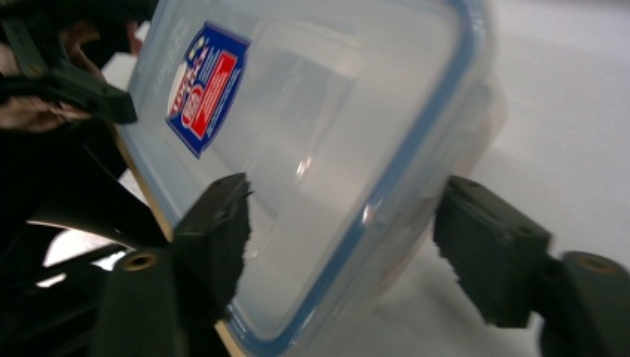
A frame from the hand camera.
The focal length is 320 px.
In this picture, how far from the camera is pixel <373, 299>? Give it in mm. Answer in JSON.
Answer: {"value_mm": 144}
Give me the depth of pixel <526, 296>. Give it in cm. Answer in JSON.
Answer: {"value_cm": 6.9}
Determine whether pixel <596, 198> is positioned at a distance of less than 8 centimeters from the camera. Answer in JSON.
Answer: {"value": false}
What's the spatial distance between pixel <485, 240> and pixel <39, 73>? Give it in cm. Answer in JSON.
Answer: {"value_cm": 21.3}
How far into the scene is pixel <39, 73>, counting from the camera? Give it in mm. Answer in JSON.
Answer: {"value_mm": 165}
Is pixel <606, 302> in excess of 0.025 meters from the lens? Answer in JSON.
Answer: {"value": true}
